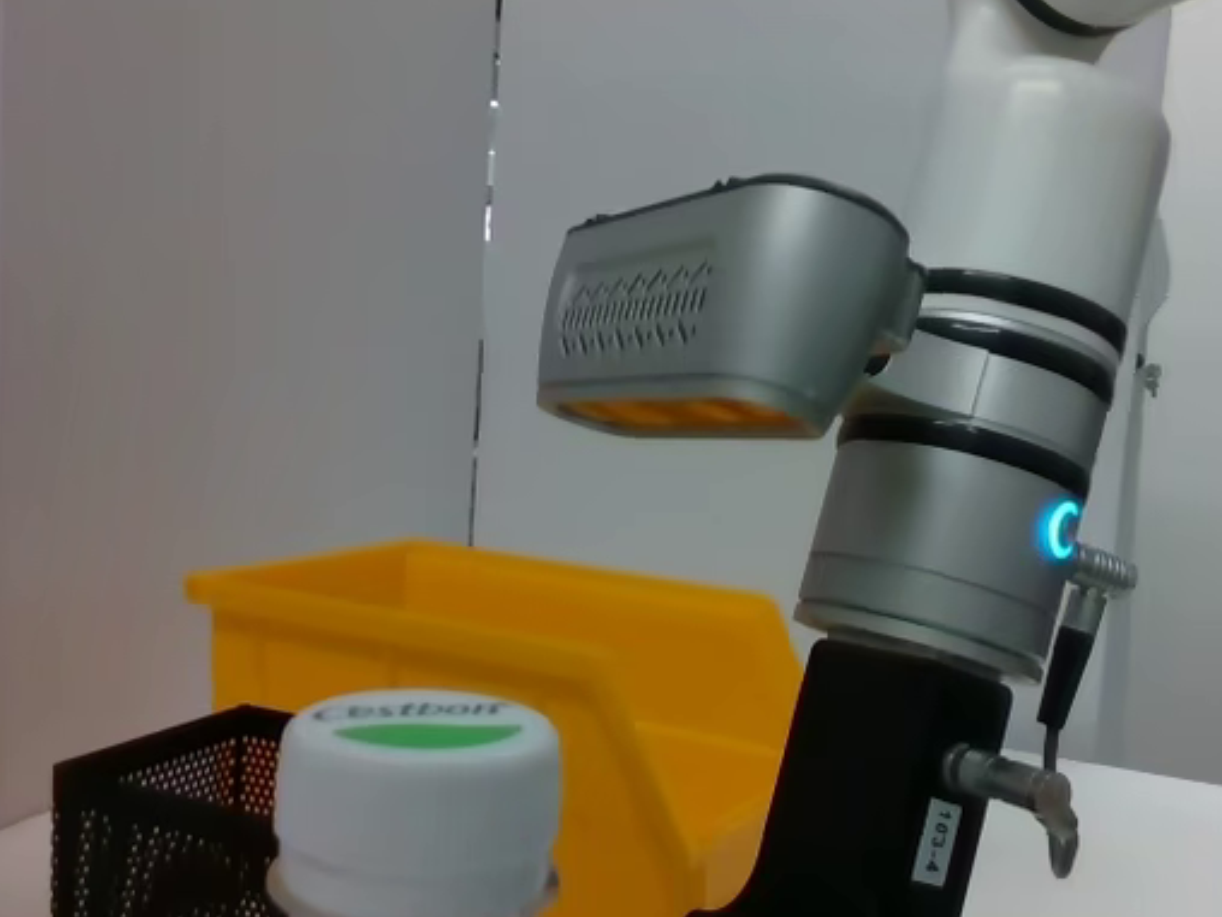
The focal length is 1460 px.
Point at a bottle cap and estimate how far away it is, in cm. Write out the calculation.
Pixel: (419, 795)
Endpoints: (278, 804), (556, 821)
Size in pixels = √((556 − 278)² + (821 − 804)²) = 279 px
True size ≈ 3.1 cm
Depth = focal length × true size / size in pixels = 1460 × 3.1 / 279 = 16.2 cm
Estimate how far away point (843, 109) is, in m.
0.855
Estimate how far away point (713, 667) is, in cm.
58.8
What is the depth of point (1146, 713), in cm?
227.9
